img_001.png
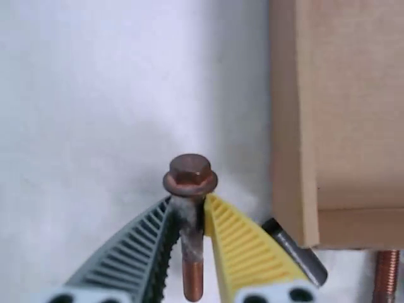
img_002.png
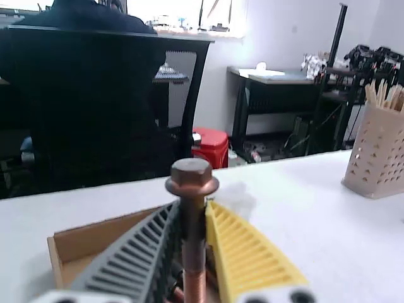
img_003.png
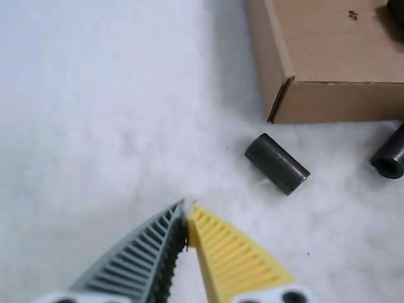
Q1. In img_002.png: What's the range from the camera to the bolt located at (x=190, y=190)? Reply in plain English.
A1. The range from the camera to the bolt located at (x=190, y=190) is 11.2 cm.

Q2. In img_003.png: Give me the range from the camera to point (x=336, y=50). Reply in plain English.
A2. Measured from the camera, point (x=336, y=50) is 20.8 cm away.

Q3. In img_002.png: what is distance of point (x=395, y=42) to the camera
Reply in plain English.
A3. Point (x=395, y=42) lies at roughly 214.5 cm from the camera.

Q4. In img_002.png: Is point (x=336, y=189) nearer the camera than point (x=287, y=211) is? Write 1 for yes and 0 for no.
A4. 0

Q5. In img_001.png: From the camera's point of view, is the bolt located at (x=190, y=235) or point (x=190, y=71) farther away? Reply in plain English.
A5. In terms of distance to the camera, between point (x=190, y=71) and the bolt located at (x=190, y=235) the larger belongs to point (x=190, y=71).

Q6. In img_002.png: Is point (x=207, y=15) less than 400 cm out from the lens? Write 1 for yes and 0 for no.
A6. 1

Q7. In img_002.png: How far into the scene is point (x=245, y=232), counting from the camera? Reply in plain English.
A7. From the lens, point (x=245, y=232) is about 10.2 cm away.

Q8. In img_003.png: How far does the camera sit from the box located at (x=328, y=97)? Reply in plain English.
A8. The depth of the box located at (x=328, y=97) is 16.4 cm.

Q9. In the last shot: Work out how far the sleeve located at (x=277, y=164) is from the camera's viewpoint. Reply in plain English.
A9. The sleeve located at (x=277, y=164) has a depth from the camera of 16.3 cm.

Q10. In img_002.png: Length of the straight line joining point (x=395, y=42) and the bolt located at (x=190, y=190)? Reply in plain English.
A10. Taking depth into account, point (x=395, y=42) and the bolt located at (x=190, y=190) are 264.2 cm apart.

